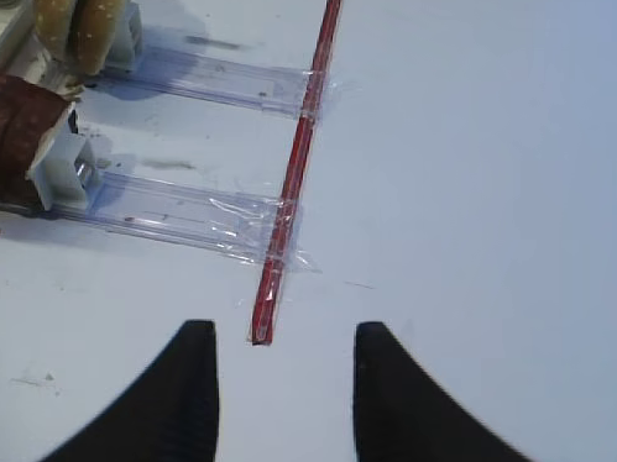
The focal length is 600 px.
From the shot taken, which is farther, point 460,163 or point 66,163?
point 460,163

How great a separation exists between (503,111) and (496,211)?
0.084 metres

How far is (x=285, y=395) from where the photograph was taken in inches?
3.93

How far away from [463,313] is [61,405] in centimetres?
20.0

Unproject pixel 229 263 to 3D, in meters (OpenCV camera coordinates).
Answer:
(-0.042, 0.017, 0.322)

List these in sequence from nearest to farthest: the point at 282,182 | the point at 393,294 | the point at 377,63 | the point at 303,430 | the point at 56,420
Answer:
the point at 303,430 < the point at 56,420 < the point at 393,294 < the point at 282,182 < the point at 377,63

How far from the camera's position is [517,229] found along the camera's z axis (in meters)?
0.352

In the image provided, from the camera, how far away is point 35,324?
0.293m

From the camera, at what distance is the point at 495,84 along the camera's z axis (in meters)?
0.417

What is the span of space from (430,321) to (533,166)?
13.2 cm

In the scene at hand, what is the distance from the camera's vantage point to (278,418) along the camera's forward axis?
0.098 meters

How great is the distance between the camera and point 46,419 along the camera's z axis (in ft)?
0.888

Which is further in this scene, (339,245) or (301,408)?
(339,245)

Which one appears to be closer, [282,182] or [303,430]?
[303,430]

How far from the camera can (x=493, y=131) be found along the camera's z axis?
392 millimetres

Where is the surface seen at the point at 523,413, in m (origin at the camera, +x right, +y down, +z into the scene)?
(0.101, 0.085, 0.294)

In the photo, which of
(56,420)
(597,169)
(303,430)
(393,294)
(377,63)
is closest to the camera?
(303,430)

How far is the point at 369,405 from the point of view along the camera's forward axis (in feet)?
0.327

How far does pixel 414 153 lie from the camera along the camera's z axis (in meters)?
0.376

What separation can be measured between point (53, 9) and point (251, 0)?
0.553 ft

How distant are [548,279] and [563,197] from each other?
0.201 ft

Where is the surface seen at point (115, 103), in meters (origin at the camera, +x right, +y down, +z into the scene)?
(-0.122, -0.081, 0.375)

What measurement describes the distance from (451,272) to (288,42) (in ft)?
0.660
